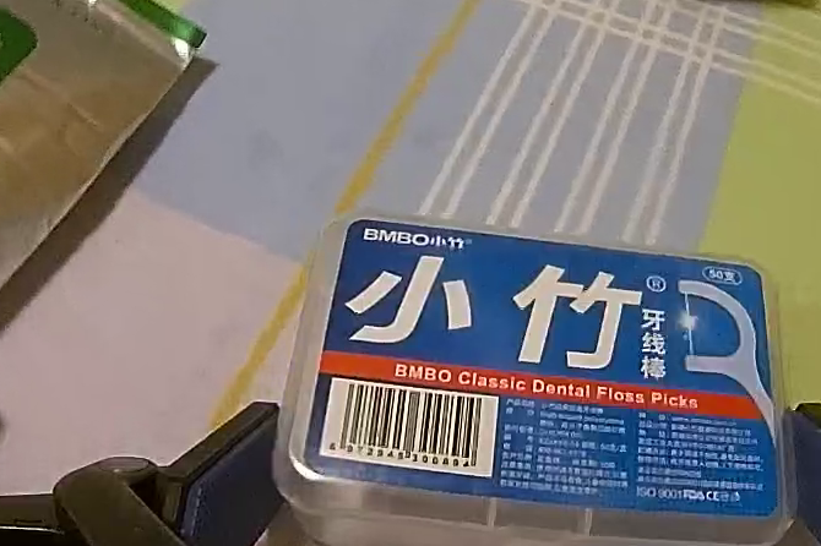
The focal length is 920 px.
[INFO] the blue label at x=482, y=365 measured length (mm): 67
[INFO] the blue label at x=482, y=365 z distance from camera (mm): 130
